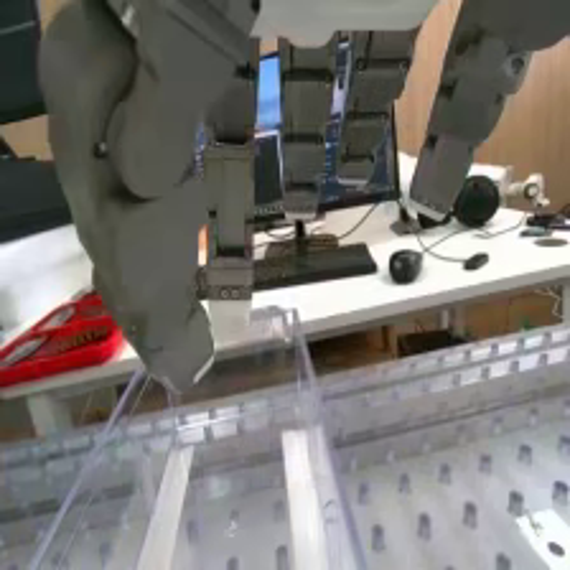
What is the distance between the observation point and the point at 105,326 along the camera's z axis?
2.062 feet

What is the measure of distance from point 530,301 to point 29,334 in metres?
2.178

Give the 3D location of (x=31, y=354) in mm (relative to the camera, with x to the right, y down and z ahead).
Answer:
(-425, 89, 572)

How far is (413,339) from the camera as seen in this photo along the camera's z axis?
3.365 feet

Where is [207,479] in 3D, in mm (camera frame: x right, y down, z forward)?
(-52, 95, 223)

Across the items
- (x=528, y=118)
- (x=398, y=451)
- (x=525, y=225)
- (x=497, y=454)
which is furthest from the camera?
(x=528, y=118)

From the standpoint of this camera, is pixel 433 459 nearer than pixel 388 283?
Yes

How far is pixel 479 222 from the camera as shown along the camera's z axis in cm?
88.9

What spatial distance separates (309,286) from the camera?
72.2cm

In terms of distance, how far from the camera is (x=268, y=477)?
0.218 metres

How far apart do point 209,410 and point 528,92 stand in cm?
309.8

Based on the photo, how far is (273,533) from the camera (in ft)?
0.611

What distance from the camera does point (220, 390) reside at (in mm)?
279

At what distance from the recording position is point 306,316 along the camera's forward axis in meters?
0.597

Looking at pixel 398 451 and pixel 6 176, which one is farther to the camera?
pixel 6 176

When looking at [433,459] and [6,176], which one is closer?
[433,459]

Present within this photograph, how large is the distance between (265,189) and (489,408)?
74.6 cm

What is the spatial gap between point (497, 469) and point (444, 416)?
0.158ft

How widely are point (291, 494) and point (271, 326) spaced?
0.093m

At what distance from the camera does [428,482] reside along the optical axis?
202mm

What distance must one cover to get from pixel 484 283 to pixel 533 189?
2206mm

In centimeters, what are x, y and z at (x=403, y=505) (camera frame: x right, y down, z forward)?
(6.4, 9.3, 19.4)

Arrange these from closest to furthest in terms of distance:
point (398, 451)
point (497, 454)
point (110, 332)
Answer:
point (497, 454), point (398, 451), point (110, 332)
